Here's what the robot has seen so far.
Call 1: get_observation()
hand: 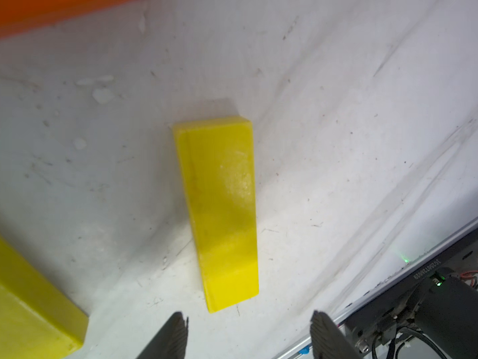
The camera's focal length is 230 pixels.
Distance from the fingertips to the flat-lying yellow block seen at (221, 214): 45 millimetres.
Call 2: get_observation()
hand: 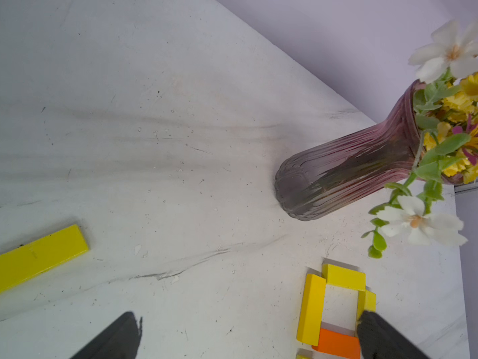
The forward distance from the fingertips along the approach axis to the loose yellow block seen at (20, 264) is 98 millimetres.
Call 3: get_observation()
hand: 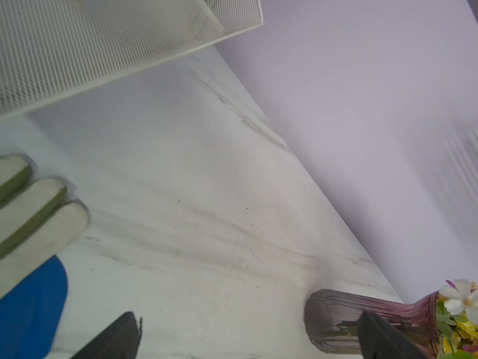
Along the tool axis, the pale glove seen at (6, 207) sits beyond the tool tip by 141 millimetres.
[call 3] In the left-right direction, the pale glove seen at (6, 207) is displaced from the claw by 255 millimetres left.
